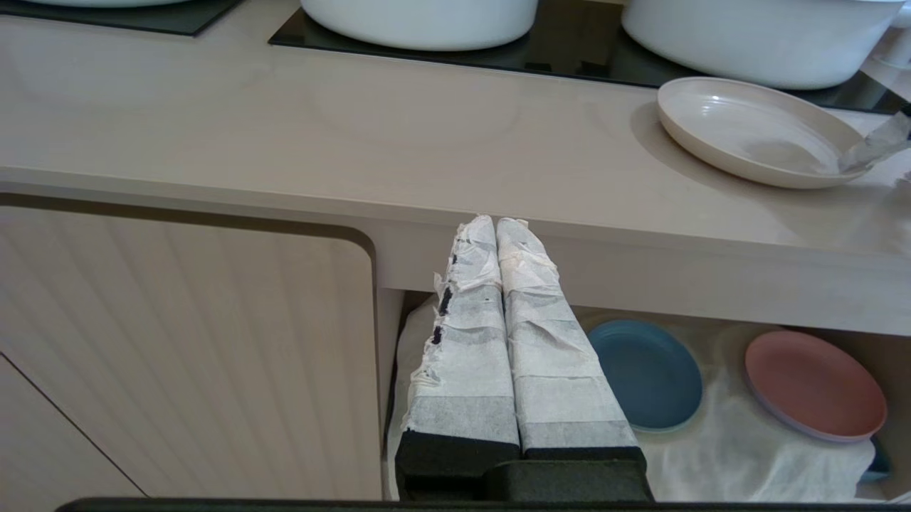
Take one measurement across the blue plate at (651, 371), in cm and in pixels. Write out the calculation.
Physical span: about 18.4 cm
Opposite edges: (626, 320), (679, 425)
Apparent span = sqrt((679 - 626)^2 + (425 - 320)^2) = 118 px
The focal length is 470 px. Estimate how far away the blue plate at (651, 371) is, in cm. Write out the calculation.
Distance = focal length * physical span / apparent span = 470 * 18.4 / 118 = 73.3 cm
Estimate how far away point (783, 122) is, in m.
0.51
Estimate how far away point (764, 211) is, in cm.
39.0
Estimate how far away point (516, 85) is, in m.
0.51
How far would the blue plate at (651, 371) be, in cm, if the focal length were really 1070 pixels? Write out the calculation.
Distance = focal length * physical span / apparent span = 1070 * 18.4 / 118 = 166.8 cm
